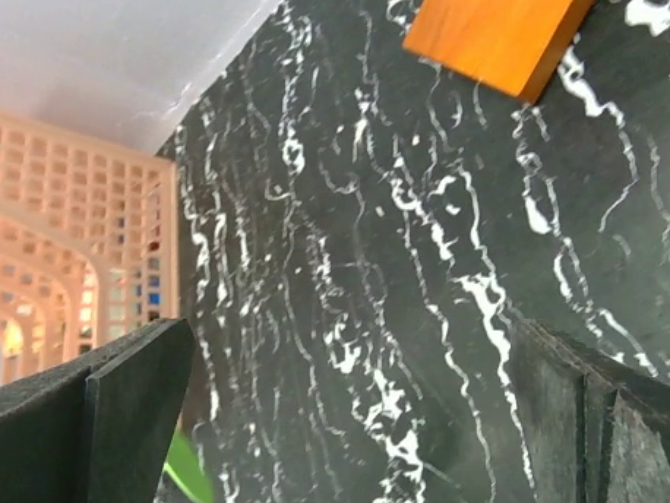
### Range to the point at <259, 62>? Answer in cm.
61 cm

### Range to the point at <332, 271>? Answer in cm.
47 cm

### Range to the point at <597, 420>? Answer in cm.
9 cm

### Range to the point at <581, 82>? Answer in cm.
33 cm

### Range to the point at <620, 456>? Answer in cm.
8 cm

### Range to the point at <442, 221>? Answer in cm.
39 cm

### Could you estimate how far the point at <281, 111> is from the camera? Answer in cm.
56 cm

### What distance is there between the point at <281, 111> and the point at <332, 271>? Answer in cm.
19 cm

